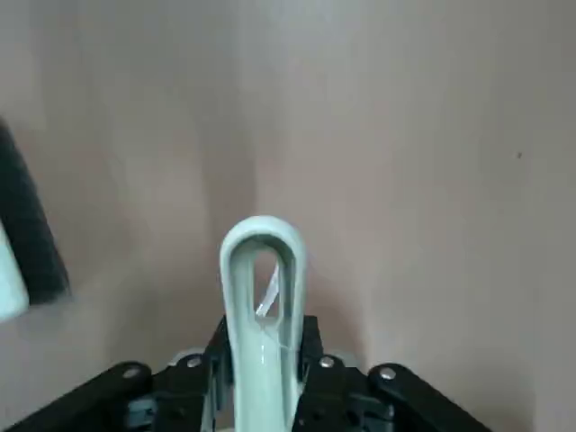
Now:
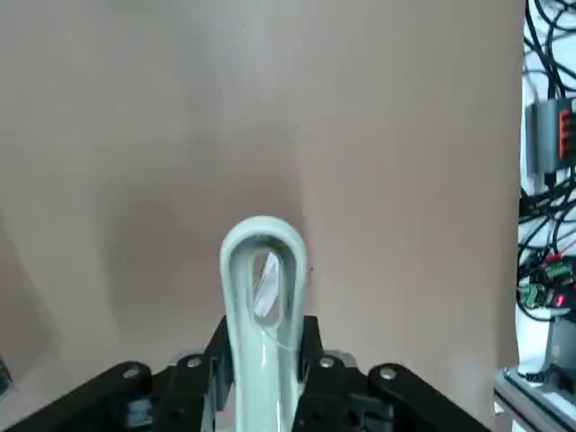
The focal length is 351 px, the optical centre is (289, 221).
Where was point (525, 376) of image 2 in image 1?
out of view
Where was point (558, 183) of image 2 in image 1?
out of view
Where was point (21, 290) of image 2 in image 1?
[96, 135]
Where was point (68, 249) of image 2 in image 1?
[171, 78]
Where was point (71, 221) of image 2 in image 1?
[181, 33]
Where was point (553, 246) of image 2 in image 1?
out of view
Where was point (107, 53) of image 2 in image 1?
out of view
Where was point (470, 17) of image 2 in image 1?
out of view
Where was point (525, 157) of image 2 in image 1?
out of view
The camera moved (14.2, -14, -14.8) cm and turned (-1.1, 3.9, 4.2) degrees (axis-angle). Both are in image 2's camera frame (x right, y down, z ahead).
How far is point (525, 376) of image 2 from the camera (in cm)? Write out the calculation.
In image 1: out of view, so can't triangulate
Depth by eye ≈ 54.4 cm
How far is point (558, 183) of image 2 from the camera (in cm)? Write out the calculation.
In image 1: out of view, so can't triangulate
Depth by eye ≈ 47.8 cm
